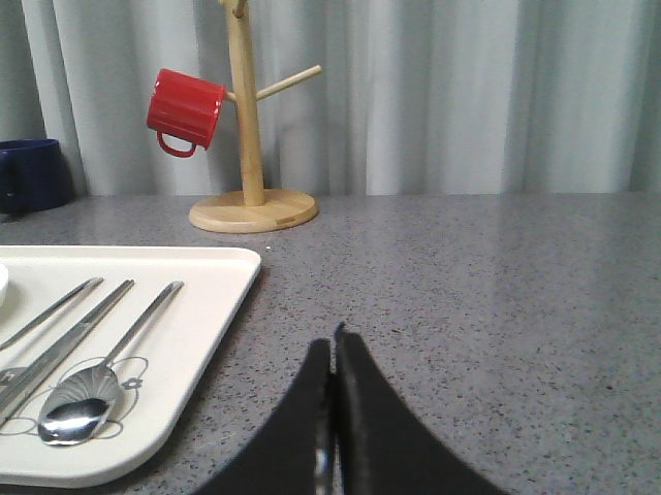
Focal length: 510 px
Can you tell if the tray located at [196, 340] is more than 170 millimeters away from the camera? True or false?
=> True.
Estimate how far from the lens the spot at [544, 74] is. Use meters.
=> Roughly 0.634 meters.
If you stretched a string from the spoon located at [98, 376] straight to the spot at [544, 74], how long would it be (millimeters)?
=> Roughly 597 millimeters.
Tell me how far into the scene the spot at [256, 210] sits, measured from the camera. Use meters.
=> Roughly 0.578 meters.
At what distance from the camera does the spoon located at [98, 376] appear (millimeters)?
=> Roughly 282 millimeters.
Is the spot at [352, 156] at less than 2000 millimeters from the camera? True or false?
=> True.
